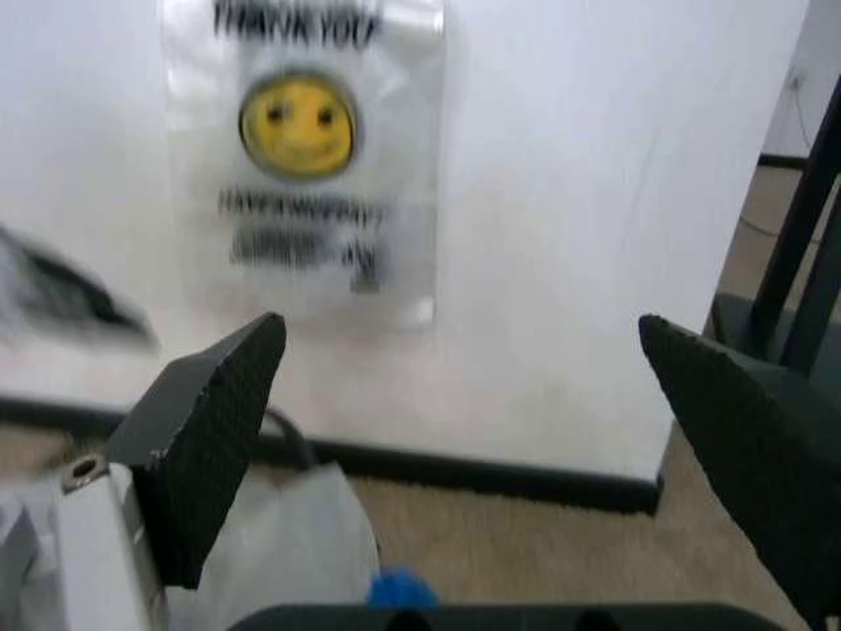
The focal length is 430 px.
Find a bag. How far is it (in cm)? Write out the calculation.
Location: (304, 158)
Edges: (172, 163), (436, 163)
Apparent size = 436 - 172 = 264 px
Actual size ~ 30.9 cm
Depth = focal length * actual size / apparent size = 430 * 30.9 / 264 = 50.3 cm
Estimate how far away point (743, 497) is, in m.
0.083
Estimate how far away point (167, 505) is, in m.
0.070
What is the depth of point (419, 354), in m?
0.579
